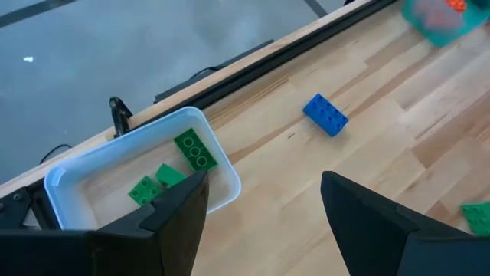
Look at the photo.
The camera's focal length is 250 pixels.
Do you agree or disagree: the gripper isn't to the left of the blue block at (x=329, y=118) in the wrist camera image.

disagree

Which edge of the photo, right or left, is the blue block at (x=329, y=118) nearer to?

right

